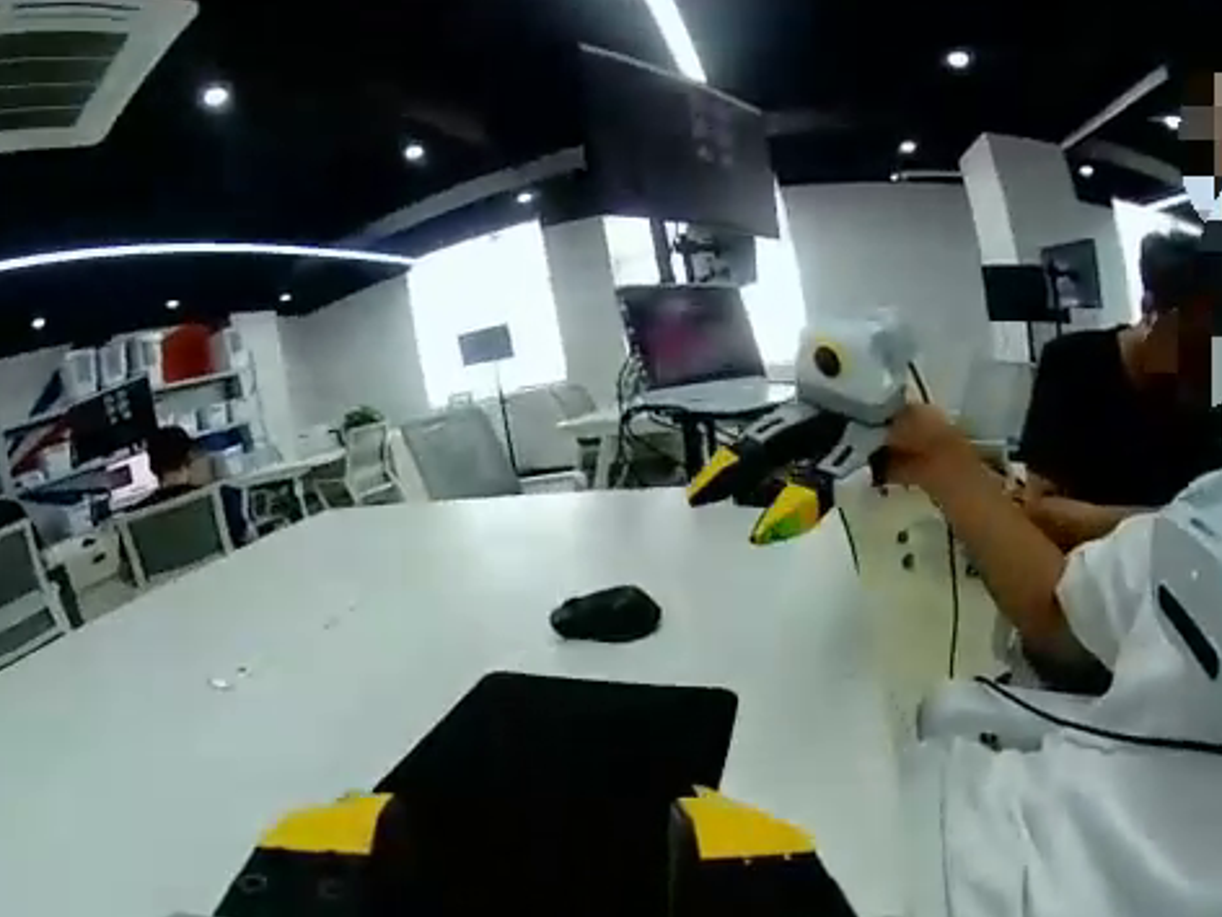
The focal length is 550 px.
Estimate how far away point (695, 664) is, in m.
0.410
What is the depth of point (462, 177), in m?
3.733
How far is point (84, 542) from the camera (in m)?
2.018
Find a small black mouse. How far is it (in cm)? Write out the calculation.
Location: (620, 612)
Endpoints: (552, 613), (661, 613)
Apparent span = 661 - 552 = 109 px
Real span ≈ 9.8 cm
Distance = focal length * real span / apparent span = 550 * 9.8 / 109 = 49.4 cm
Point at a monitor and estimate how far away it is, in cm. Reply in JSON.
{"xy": [689, 327], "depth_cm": 104.1}
